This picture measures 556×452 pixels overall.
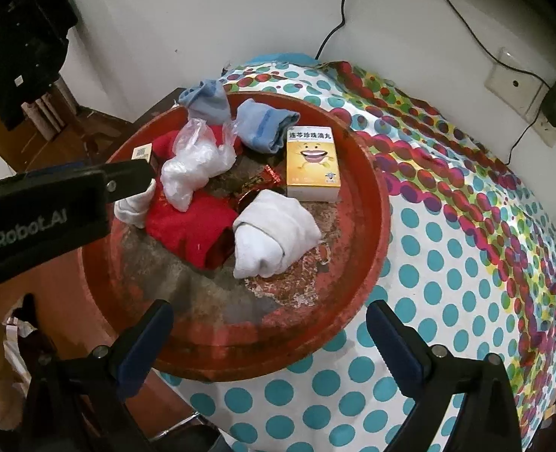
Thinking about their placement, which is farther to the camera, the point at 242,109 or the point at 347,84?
the point at 347,84

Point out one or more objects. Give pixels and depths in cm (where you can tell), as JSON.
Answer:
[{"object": "wall socket", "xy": [516, 80]}, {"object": "polka-dot cloth", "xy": [441, 288], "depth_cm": 19.1}, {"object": "red tray", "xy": [378, 220], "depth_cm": 18.9}, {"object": "red cloth", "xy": [188, 230], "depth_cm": 17.8}, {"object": "rolled white sock", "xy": [271, 235], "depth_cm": 16.7}, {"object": "yellow box", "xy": [311, 162], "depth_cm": 22.1}]

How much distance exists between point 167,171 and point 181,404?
2.663 feet

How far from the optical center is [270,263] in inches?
6.50

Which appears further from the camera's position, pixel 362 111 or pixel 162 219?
pixel 362 111

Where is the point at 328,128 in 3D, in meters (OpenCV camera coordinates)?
(0.057, -0.110, 0.242)

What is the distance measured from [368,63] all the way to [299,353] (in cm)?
43.1

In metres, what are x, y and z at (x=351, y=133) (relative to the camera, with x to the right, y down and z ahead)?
(0.080, -0.100, 0.229)

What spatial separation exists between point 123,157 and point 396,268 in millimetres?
341

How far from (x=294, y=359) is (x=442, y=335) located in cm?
15.7

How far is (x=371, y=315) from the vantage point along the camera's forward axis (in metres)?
0.10

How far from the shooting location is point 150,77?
653mm

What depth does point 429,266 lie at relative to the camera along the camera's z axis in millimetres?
202

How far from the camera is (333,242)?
0.21 metres

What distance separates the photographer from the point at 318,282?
0.20 m

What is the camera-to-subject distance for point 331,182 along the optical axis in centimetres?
21.0

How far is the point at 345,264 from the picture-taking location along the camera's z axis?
0.20 meters

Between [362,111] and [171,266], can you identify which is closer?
[171,266]
